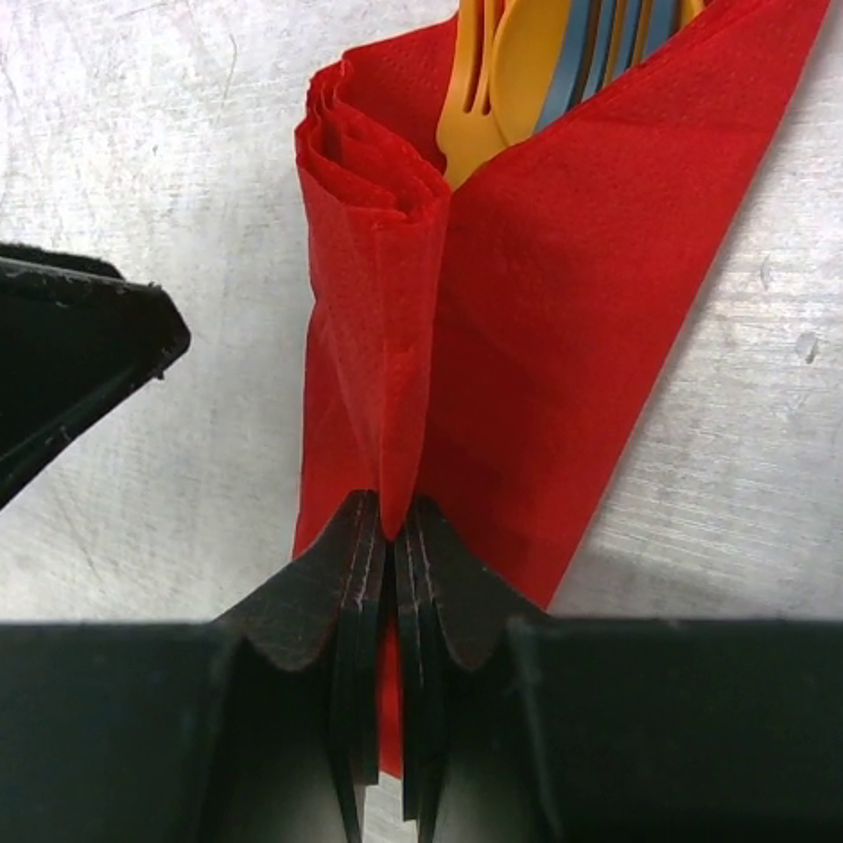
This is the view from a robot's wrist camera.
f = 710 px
fingertip-to-yellow spoon at x=530, y=36 distance: 9.9 cm.
the yellow fork L/R of the fingertips: Right.
the yellow fork depth along approach from the jaw tips: 6.1 cm.
